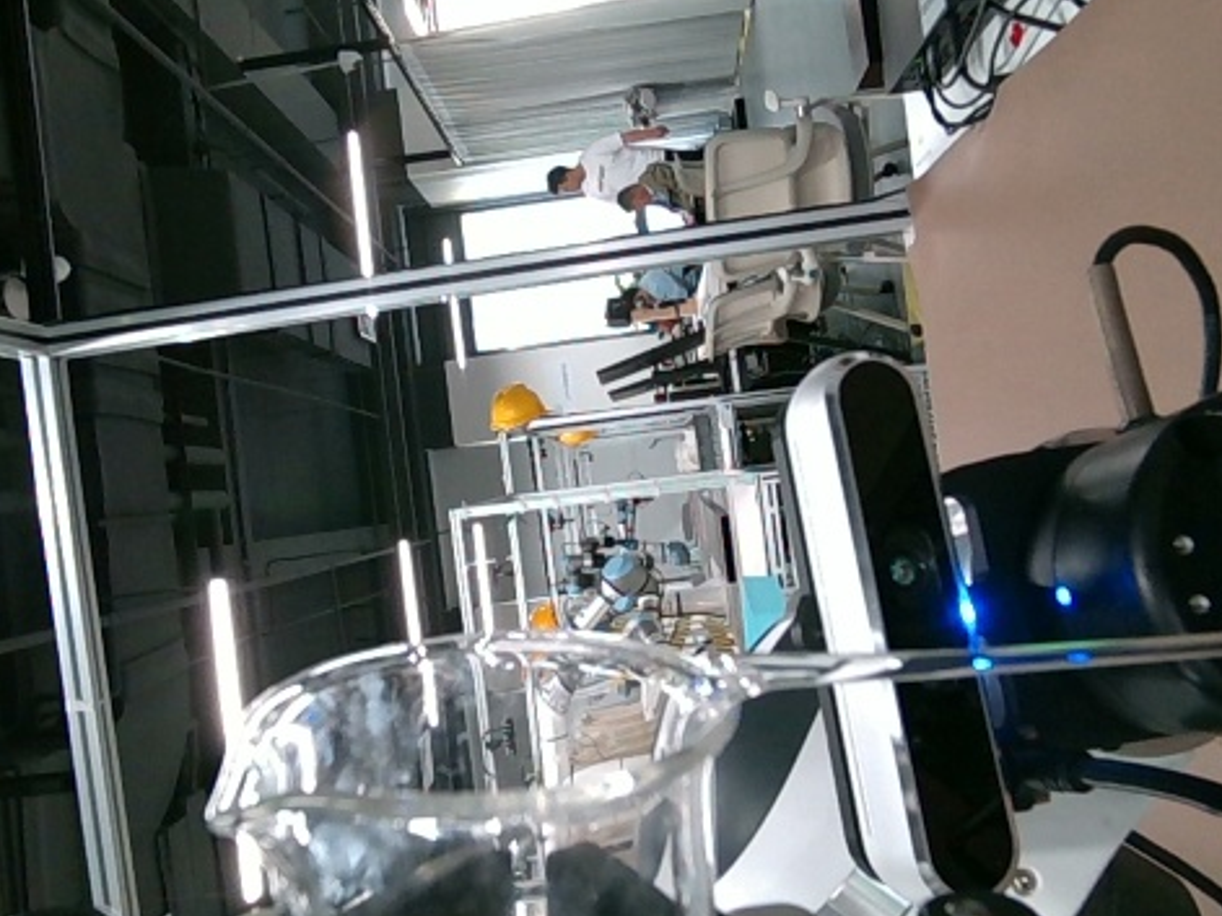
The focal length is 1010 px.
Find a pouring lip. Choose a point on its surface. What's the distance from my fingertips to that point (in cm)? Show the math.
Where the fingertips would meet: at (539, 842), depth ≈ 16.4 cm
Pouring lip: at (699, 694), depth ≈ 12.7 cm
Forward = object depth - fingertip depth = 12.7 - 16.4 = -3.7 cm
Right of the fingertips ≈ 2.3 cm
Down from the fingertips ≈ -3.2 cm
Distance = √(forward² + right² + down²) = √((-3.7)² + 2.3² + (-3.2)²) = 5.4 cm
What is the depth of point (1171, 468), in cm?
16.3
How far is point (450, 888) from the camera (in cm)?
9.5
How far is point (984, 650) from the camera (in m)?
0.177
